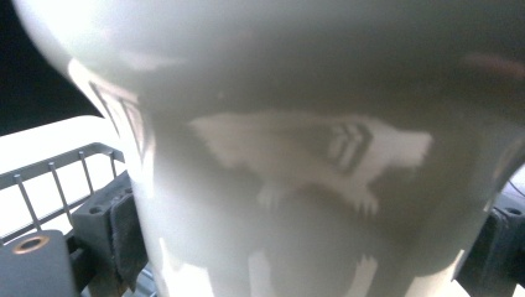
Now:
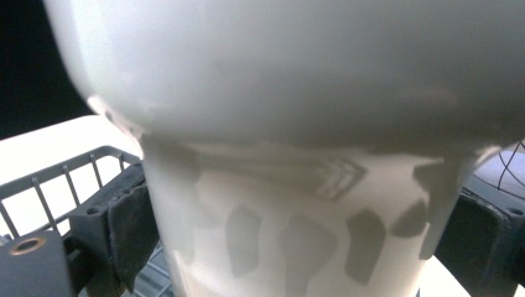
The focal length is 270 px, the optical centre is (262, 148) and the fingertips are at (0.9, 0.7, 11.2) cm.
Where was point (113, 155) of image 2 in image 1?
[104, 152]
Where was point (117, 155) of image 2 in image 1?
[107, 152]
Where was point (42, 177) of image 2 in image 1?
[26, 174]
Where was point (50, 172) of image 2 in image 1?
[34, 169]
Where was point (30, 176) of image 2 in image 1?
[12, 172]
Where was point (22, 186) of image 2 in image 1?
[5, 182]
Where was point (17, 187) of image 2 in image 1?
[1, 184]
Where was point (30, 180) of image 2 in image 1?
[12, 176]
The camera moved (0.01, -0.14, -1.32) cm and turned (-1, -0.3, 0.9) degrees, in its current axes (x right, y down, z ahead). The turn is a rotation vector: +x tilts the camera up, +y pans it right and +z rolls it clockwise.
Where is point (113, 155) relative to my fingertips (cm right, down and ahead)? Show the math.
Match in image 1: (104, 152)
Lens distortion: small
With the camera's turn undone = (104, 152) rotated by (1, 0.3, -0.9) degrees = (106, 150)
Disparity in x = 106 - 113 = -7 px, too small to triangulate
Estimated depth ≈ 21.7 cm
Right of the camera = (x - centre x) × depth / focal length = (113 - 262) × 21.7 / 270 = -12.0 cm
Down from the camera = (y - centre y) × depth / focal length = (155 - 148) × 21.7 / 270 = 0.6 cm
Offset = (right, down, depth) - fingertips = (-12.0, 0.6, 21.7) - (0.9, 0.7, 11.2) = (-12.9, -0.1, 10.5) cm
Would the fingertips close on that exact spot? no
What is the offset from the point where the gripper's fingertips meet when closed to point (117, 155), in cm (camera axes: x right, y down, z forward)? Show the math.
Match in image 1: (107, 152)
Lens distortion: small
With the camera's turn undone = (107, 152) rotated by (1, 0.3, -0.9) degrees = (109, 150)
Disparity in x = 109 - 117 = -8 px, too small to triangulate
Estimated depth ≈ 21.5 cm
Right of the camera = (x - centre x) × depth / focal length = (117 - 262) × 21.5 / 270 = -11.5 cm
Down from the camera = (y - centre y) × depth / focal length = (155 - 148) × 21.5 / 270 = 0.6 cm
Offset = (right, down, depth) - fingertips = (-11.5, 0.6, 21.5) - (0.9, 0.7, 11.2) = (-12.4, -0.1, 10.3) cm
Would the fingertips close on that exact spot? no
